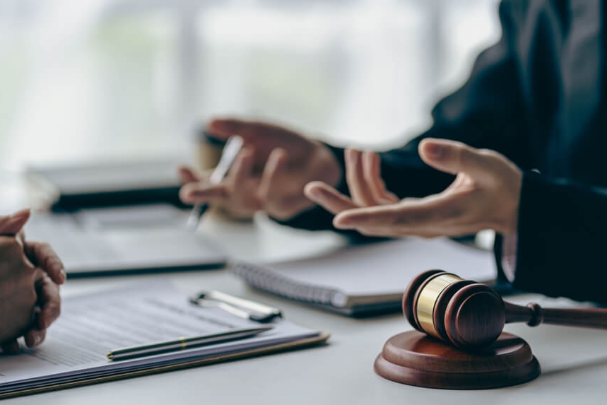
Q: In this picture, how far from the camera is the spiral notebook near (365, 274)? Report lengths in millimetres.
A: 976 millimetres
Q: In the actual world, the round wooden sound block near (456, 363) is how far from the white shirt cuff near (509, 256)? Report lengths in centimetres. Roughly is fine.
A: 19 centimetres
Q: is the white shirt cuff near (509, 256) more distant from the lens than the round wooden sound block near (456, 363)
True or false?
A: true
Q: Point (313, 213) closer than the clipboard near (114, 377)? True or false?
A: false
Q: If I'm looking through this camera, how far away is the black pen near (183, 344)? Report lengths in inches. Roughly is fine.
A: 31 inches
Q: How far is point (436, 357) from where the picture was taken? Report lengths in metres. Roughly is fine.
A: 0.73 metres
